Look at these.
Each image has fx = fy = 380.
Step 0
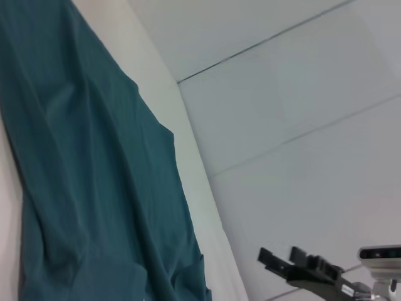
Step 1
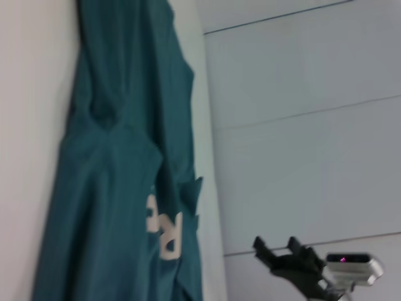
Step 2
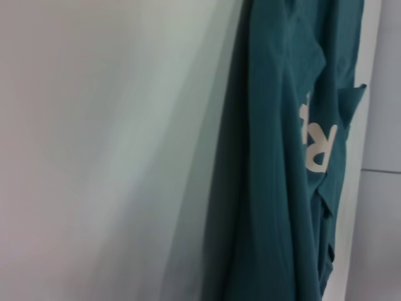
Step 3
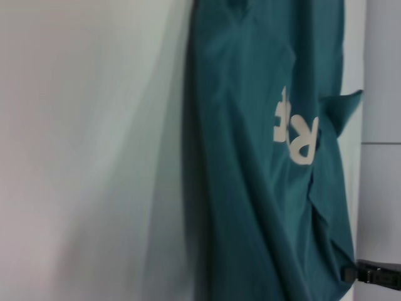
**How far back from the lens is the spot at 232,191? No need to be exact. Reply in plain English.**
It's 215 millimetres away.

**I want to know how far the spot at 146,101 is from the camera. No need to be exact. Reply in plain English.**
Maybe 188 millimetres.

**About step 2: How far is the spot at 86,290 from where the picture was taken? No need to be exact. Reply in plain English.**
Around 141 millimetres.

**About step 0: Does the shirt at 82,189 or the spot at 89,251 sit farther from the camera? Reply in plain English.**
That would be the shirt at 82,189.

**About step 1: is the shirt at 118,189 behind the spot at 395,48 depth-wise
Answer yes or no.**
No

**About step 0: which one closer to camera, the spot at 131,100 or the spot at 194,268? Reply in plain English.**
The spot at 194,268 is nearer the lens.

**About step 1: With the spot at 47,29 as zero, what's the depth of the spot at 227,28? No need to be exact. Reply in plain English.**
Just about 1063 millimetres.

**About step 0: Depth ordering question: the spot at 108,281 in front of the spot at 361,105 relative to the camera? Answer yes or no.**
Yes

